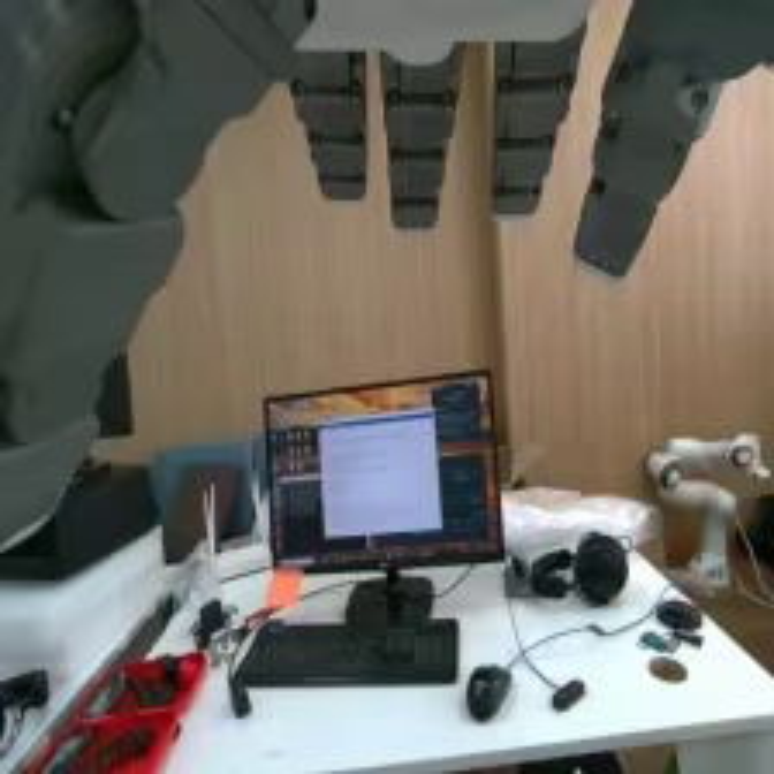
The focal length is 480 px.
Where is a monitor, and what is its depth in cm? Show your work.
Location: (374, 478)
Opposite edges: (270, 484), (494, 468)
Span in the image = √((494 − 270)² + (484 − 468)²) = 225 px
True span ≈ 51.5 cm
Distance = focal length × true span / span in the image = 480 × 51.5 / 225 = 109.9 cm
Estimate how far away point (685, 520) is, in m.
2.579
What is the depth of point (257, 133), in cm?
265.7
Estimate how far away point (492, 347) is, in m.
2.698
